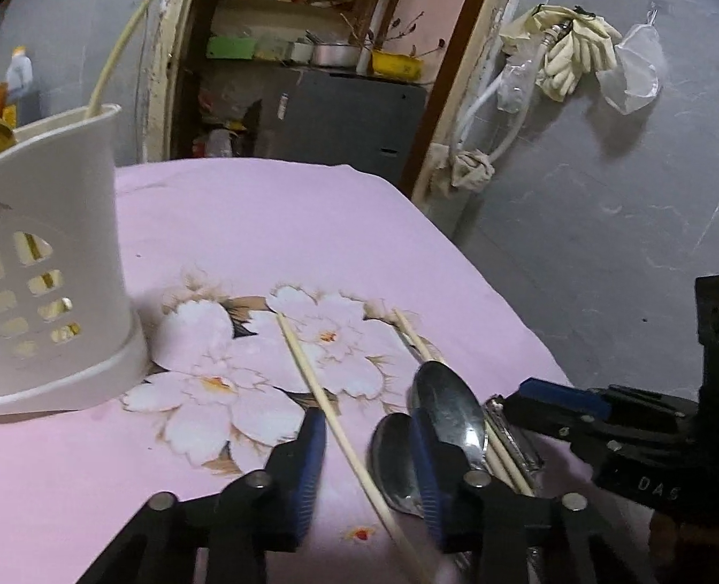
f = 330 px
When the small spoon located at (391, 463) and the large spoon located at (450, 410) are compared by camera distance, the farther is the large spoon.
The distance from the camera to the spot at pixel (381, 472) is 0.12 m.
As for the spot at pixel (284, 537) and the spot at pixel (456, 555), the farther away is the spot at pixel (456, 555).
